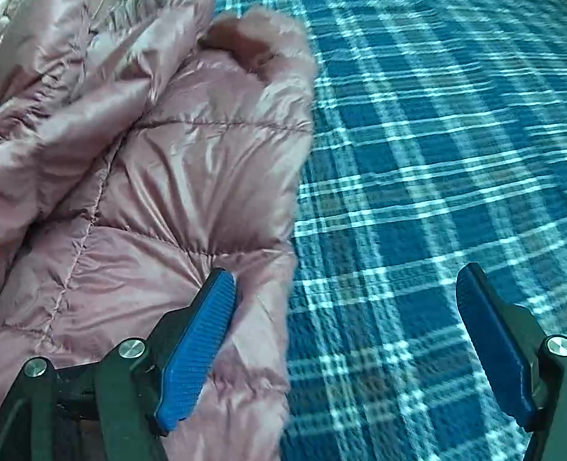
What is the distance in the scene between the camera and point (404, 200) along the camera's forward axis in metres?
0.187

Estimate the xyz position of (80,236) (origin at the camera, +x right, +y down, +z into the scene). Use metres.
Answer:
(-0.106, 0.007, 0.174)

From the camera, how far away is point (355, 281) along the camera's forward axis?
167 mm

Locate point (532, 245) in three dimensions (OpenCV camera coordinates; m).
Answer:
(0.129, 0.012, 0.164)

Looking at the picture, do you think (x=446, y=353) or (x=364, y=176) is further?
(x=364, y=176)

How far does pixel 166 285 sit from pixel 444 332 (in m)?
0.124

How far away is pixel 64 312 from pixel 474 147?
245mm

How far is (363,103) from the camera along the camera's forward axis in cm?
23.0

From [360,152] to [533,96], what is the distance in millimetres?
157

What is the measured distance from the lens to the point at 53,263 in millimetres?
168

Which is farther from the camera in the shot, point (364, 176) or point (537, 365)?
point (364, 176)

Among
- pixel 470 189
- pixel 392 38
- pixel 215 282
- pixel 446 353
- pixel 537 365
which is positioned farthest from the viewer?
pixel 392 38

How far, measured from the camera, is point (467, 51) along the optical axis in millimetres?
259

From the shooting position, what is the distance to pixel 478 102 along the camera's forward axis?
8.83 inches

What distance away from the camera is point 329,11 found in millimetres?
303

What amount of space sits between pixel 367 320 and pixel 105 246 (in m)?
0.128

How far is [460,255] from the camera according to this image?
16.8 cm

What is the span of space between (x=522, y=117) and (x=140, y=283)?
259 millimetres

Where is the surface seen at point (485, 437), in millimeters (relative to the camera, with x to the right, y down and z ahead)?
(78, 91, 122)

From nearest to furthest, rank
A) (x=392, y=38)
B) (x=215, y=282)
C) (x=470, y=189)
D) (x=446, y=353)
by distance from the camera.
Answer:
(x=215, y=282), (x=446, y=353), (x=470, y=189), (x=392, y=38)

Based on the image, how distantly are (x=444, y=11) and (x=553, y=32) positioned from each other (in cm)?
13.2

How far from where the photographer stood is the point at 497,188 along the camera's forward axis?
0.609 feet
